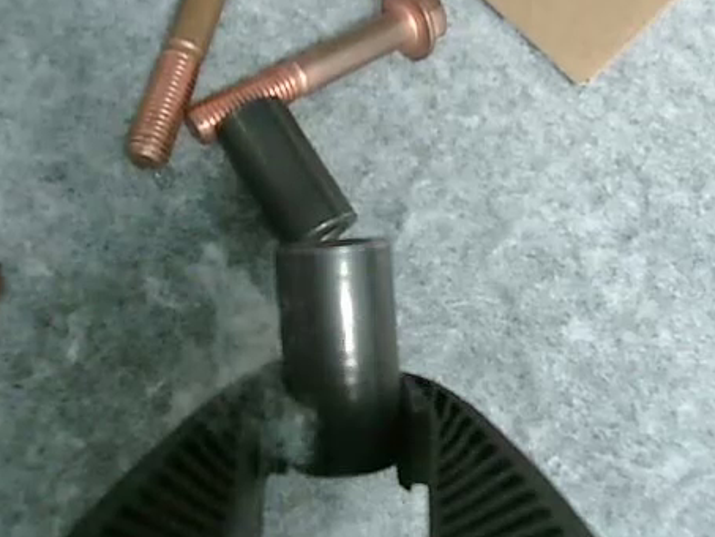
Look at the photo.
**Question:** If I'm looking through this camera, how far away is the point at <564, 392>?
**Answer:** Around 17.3 cm

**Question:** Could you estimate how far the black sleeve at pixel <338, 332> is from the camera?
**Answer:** Around 11.4 cm

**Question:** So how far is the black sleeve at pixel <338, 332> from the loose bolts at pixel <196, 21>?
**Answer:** Around 9.4 cm

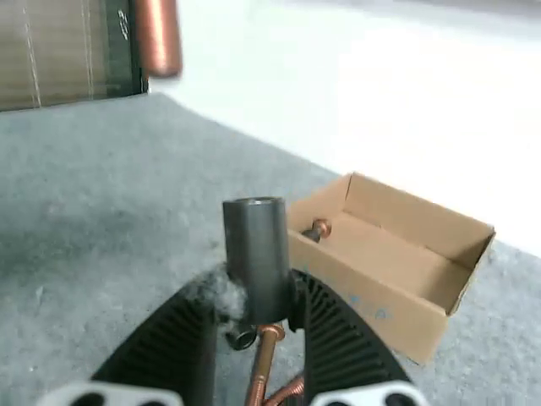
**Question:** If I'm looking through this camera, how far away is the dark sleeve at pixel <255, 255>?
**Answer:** Around 11.2 cm

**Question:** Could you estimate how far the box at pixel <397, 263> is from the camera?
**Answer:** Around 36.5 cm

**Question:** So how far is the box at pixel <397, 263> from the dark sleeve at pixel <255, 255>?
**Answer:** Around 28.4 cm

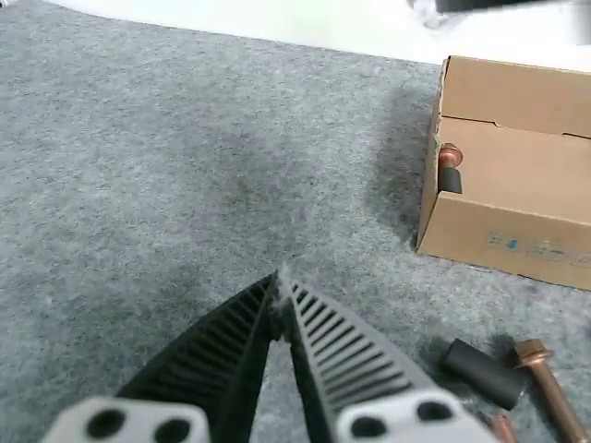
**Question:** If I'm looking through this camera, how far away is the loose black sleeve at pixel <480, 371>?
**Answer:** Around 18.6 cm

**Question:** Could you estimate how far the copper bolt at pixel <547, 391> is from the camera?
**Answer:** Around 18.7 cm

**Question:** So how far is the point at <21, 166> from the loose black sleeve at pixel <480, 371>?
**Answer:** Around 30.9 cm

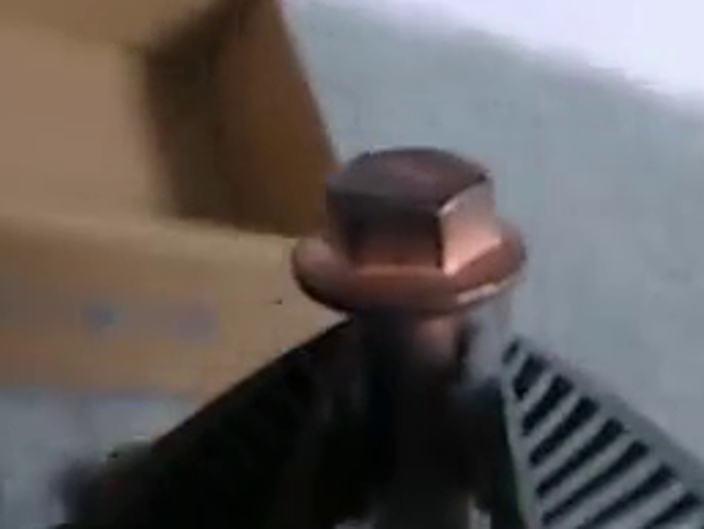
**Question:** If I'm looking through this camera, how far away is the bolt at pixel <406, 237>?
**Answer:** Around 10.7 cm

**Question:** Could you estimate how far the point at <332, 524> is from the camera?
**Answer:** Around 11.1 cm

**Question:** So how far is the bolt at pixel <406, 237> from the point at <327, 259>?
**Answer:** Around 0.9 cm

